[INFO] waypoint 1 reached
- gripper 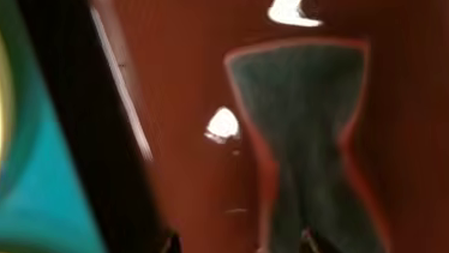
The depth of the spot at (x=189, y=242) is 0.19 m.
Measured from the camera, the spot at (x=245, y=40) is 0.17 m away.
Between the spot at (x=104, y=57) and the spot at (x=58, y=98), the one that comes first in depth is the spot at (x=58, y=98).
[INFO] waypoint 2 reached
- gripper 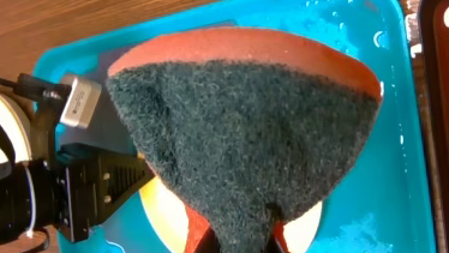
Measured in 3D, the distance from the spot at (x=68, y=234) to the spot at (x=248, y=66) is 0.29 m.
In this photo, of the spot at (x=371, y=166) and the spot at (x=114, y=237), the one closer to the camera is the spot at (x=371, y=166).
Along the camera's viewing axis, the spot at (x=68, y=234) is 0.31 m out.
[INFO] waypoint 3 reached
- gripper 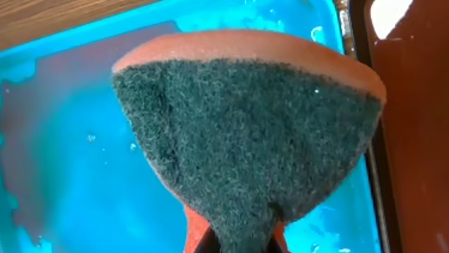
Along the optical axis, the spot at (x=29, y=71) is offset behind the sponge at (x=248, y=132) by 0.34 m.
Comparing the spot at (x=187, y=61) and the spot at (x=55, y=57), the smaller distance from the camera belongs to the spot at (x=187, y=61).
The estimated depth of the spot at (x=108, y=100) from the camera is 0.38 m.
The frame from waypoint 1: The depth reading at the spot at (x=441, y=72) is 0.15 m.
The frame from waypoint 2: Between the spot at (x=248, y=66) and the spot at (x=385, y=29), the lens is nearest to the spot at (x=248, y=66).
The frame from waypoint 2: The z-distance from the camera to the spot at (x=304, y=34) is 0.32 m.
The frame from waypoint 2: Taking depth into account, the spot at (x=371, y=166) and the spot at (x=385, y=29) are 0.11 m apart.
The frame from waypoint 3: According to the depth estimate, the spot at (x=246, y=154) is 0.08 m from the camera.
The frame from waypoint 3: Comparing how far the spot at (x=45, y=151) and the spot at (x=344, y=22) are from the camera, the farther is the spot at (x=45, y=151).
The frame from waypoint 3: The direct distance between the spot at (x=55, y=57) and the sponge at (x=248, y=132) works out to 0.38 m.
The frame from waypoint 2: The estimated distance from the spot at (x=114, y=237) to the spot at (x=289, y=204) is 0.41 m.
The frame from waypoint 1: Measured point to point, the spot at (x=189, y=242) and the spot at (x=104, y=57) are 0.10 m apart.
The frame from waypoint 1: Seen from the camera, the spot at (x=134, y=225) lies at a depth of 0.18 m.
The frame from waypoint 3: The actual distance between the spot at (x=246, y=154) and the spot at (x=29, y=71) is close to 0.40 m.
